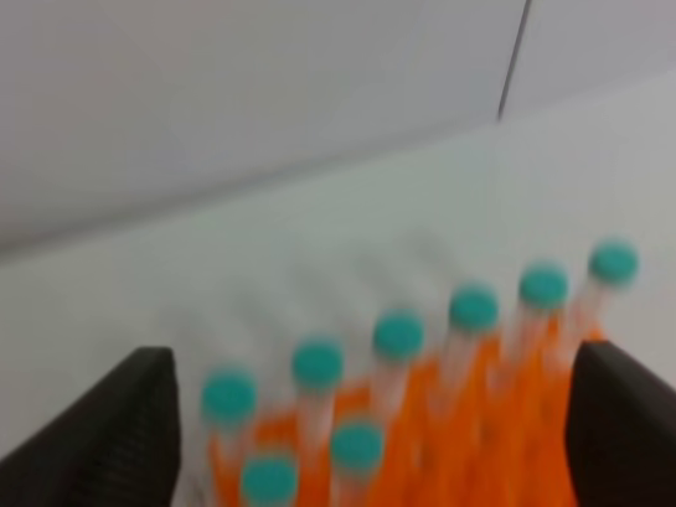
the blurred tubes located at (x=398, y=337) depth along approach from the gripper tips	16.9 centimetres.
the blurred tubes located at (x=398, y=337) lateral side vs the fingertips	Right.
